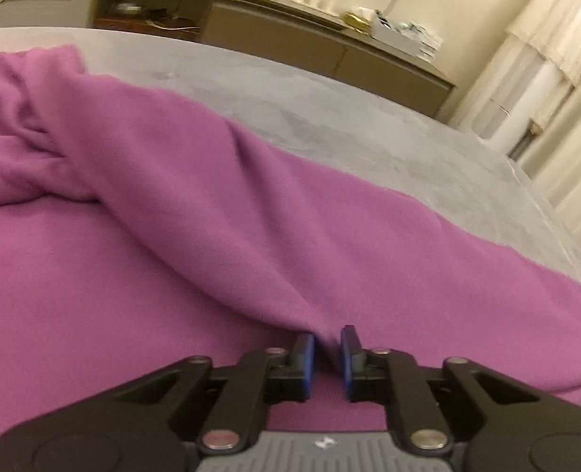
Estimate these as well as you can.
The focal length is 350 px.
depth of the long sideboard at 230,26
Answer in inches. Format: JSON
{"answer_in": 44.6}
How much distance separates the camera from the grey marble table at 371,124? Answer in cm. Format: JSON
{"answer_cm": 42.5}
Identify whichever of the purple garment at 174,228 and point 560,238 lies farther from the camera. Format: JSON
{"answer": "point 560,238"}
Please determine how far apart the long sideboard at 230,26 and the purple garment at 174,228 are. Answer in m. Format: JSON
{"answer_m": 1.266}
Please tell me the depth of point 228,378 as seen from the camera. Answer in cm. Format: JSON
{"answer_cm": 8.3}
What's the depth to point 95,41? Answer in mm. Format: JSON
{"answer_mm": 354}
